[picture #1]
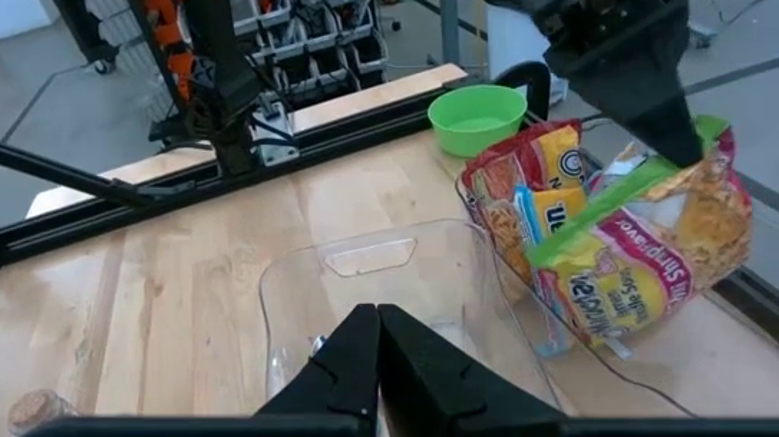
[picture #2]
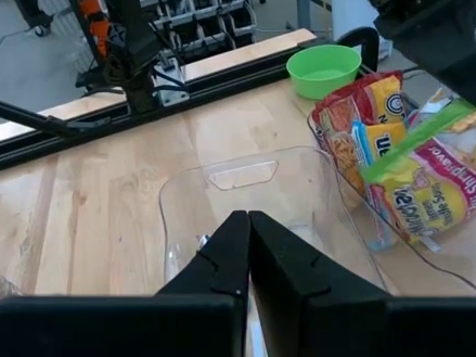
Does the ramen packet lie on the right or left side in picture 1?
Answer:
Right.
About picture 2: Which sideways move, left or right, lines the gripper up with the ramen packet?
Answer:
Right.
